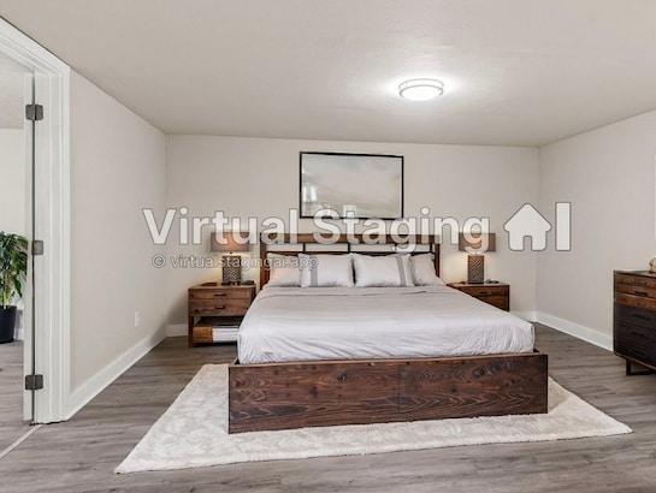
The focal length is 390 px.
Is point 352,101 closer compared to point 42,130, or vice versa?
point 42,130

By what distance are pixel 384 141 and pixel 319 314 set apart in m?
2.92

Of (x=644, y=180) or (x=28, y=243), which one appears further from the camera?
(x=644, y=180)

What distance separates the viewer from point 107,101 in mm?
3131

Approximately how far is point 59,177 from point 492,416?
10.9ft

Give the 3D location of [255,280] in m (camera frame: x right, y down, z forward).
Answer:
(-0.91, 0.43, 4.83)

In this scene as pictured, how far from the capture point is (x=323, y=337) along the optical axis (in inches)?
102

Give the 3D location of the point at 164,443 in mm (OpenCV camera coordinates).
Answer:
(-989, 1182, 2329)

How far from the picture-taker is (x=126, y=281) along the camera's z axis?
3.59m

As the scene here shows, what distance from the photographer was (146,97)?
324 cm

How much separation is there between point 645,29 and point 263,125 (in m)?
3.18

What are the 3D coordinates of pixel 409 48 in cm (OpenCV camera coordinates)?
(50, -122, 236)

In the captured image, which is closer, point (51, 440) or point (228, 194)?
point (51, 440)

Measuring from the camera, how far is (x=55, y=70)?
240 cm

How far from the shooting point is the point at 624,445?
246 centimetres

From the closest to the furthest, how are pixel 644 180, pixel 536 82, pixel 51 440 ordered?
pixel 51 440, pixel 536 82, pixel 644 180

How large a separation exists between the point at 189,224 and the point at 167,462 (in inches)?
121

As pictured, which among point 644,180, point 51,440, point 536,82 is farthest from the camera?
point 644,180

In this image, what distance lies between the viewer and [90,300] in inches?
115

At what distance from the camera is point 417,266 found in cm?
448

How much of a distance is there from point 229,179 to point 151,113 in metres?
1.26

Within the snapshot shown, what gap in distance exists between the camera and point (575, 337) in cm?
480

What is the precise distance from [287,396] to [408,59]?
232 cm
